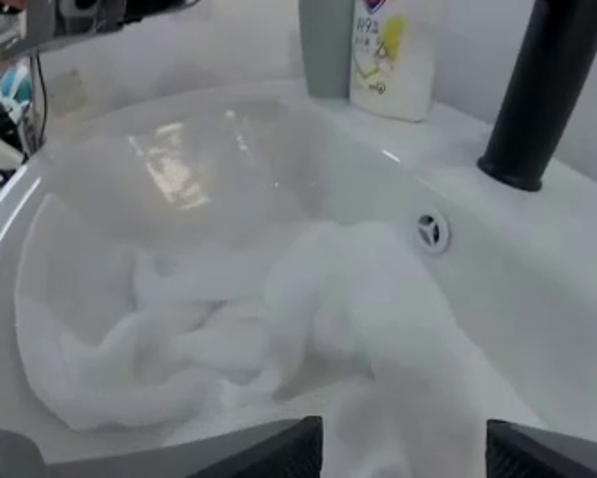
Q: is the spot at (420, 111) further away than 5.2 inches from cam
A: Yes.
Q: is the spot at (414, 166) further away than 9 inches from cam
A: No.
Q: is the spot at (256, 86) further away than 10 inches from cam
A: Yes.
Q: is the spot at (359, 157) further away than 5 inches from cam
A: Yes.
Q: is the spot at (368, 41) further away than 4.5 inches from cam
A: Yes.
